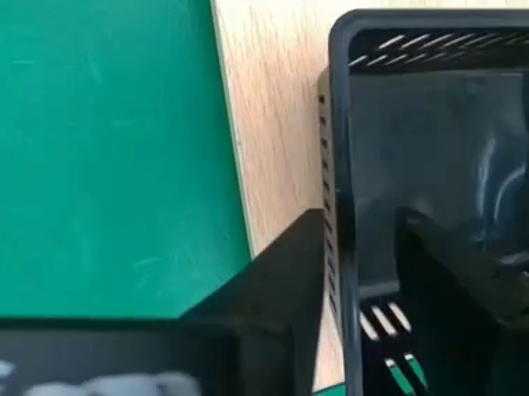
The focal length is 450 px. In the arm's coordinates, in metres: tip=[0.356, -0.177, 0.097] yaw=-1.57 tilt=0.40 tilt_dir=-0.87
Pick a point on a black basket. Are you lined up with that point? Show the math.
Black basket: at (522, 159)
Going straight down, the gripper lands at: (296, 186)
Offset right in the picture ≈ 0.105 m
Offset up in the picture ≈ 0.005 m
Picture right, in the arm's axes = (cos(yaw), sin(yaw)) = (cos(-1.57), sin(-1.57)) = (0.001, -1.000)
Picture up, in the arm's axes = (-sin(yaw), cos(yaw)) = (1.000, 0.001)
Move = offset right * picture right + offset up * picture up = 0.105 * (0.001, -1.000) + 0.005 * (1.000, 0.001) = (0.005, -0.105) m
New position = tip + move = (0.356, -0.177) + (0.005, -0.105) = (0.361, -0.282) m
Distance to move = sqrt(0.005^2 + (-0.105)^2) = 0.105 m
Lined up (within 0.02 m)? 0.105 >= 0.02, so no
